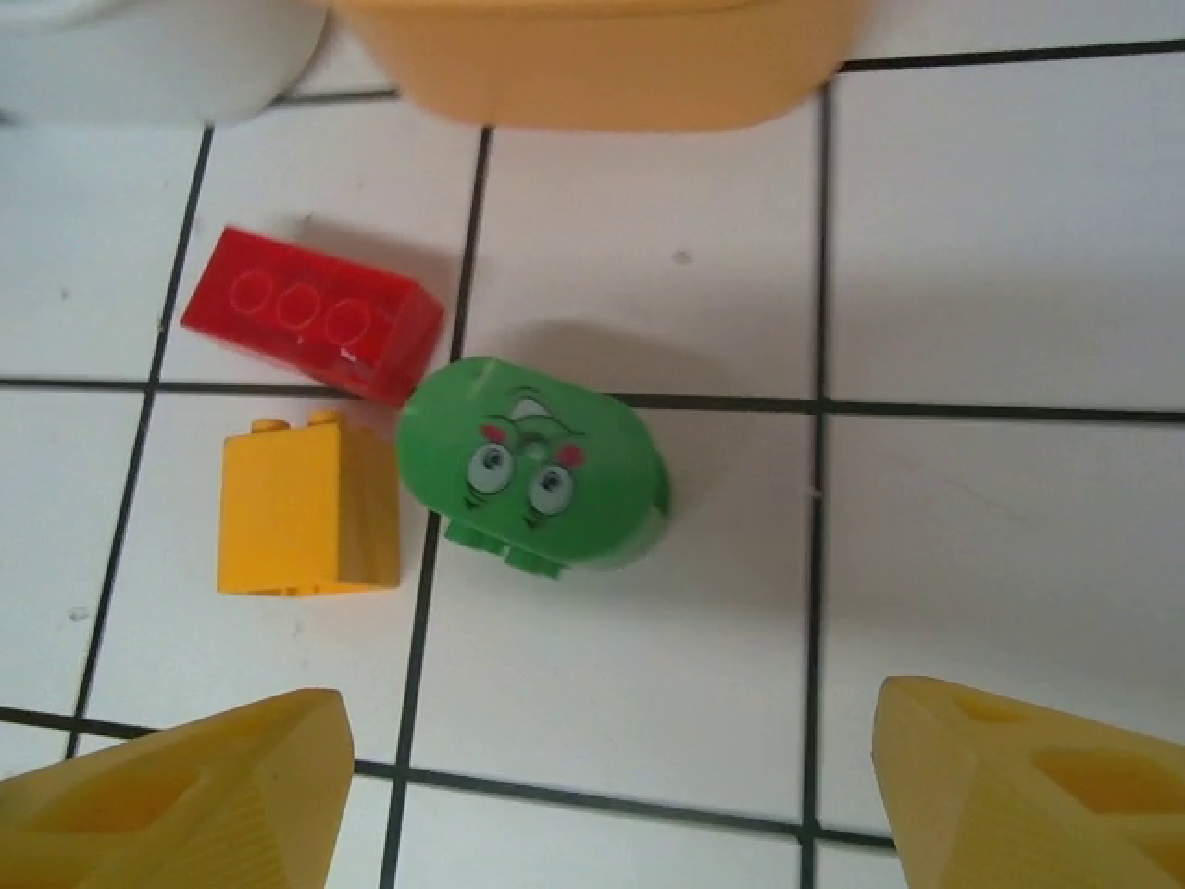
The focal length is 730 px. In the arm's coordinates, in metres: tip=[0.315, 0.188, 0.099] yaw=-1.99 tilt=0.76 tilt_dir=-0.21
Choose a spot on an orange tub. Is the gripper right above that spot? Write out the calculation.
Orange tub: pixel (593, 56)
Where the gripper would land: (675, 692)
Offset right in the image ≈ -0.009 m
Offset up in the image ≈ 0.143 m
Image right, in the arm's axes = (cos(yaw), sin(yaw)) = (cos(-1.99), sin(-1.99)) = (-0.407, -0.913)
Image up, in the arm's axes = (-sin(yaw), cos(yaw)) = (0.913, -0.407)
Move = offset right · image right + offset up · image up = -0.009 · (-0.407, -0.913) + 0.143 · (0.913, -0.407) = (0.134, -0.050) m
Goal = tip + move = (0.315, 0.188) + (0.134, -0.050) = (0.449, 0.138) m
Length of the move = √(0.134² + (-0.050)²) = 0.143 m
Lined up (within 0.02 m)? 0.143 ≥ 0.02, so no
